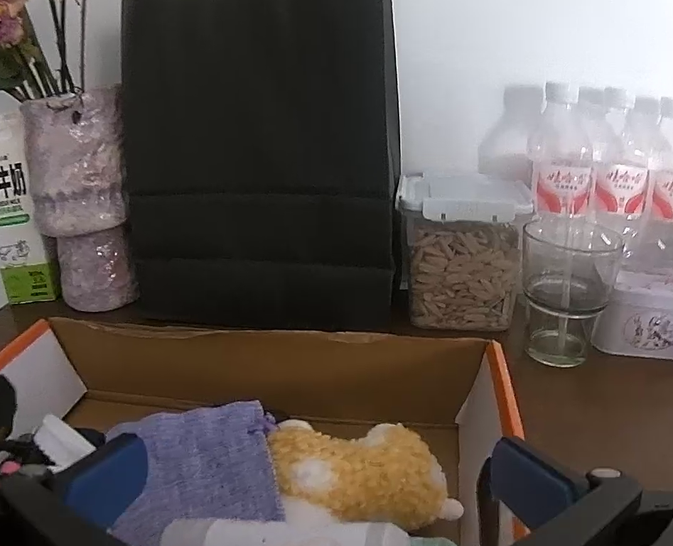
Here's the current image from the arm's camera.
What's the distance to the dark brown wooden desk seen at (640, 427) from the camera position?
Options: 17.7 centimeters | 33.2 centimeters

33.2 centimeters

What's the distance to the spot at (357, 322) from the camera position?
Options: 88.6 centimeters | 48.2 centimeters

48.2 centimeters

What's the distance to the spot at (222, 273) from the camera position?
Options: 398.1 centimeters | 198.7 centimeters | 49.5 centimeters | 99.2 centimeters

49.5 centimeters

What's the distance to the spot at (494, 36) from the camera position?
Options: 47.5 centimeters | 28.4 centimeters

47.5 centimeters

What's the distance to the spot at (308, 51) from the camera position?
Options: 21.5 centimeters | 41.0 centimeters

41.0 centimeters

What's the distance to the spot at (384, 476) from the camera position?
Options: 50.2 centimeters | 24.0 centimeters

24.0 centimeters

